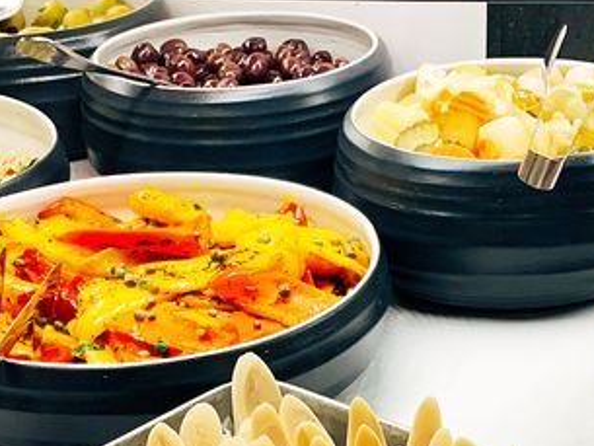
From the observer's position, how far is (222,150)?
152cm

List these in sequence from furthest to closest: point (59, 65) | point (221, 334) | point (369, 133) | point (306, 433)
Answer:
point (59, 65), point (369, 133), point (221, 334), point (306, 433)

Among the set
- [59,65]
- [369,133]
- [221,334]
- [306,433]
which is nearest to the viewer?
[306,433]

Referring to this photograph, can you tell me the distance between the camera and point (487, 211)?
1297mm

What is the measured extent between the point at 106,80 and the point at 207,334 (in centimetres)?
48

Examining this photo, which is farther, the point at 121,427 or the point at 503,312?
the point at 503,312

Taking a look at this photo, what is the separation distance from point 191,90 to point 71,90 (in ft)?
0.81

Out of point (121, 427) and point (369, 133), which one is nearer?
point (121, 427)

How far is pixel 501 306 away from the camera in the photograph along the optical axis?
4.41 feet

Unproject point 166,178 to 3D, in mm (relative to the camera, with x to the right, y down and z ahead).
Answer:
(-121, -42, 1445)

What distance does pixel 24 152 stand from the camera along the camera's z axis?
1629 mm

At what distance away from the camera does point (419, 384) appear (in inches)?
50.1

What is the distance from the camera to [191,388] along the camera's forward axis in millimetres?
1137

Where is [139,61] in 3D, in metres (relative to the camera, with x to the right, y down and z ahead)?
(-0.17, -0.17, 1.67)

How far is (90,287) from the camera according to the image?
49.9 inches

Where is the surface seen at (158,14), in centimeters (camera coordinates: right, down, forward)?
(-16, -25, 184)

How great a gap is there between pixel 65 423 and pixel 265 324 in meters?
0.17

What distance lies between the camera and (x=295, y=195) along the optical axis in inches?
54.7

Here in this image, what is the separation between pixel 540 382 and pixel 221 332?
269 millimetres

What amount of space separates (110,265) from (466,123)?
0.34 metres

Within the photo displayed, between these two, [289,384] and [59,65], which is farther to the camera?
[59,65]

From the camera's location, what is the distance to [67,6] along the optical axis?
6.50 ft

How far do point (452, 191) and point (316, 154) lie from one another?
274 mm
